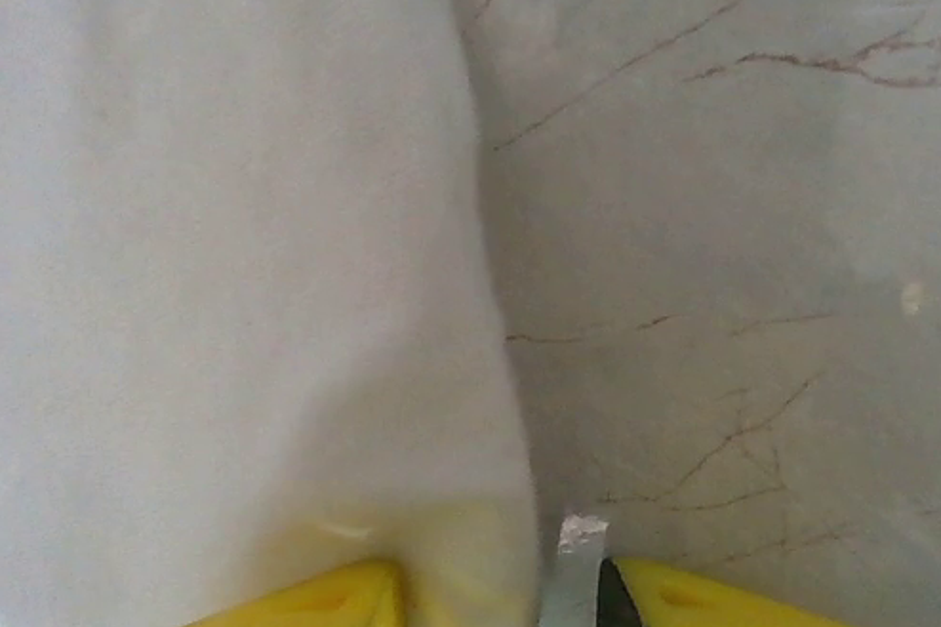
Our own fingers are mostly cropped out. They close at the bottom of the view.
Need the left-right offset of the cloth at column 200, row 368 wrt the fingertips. Estimate: 3.9cm to the left.
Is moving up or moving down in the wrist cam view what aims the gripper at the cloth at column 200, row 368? The answer is up.
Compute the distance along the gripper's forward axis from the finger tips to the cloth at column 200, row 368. I'd say 1.5cm.
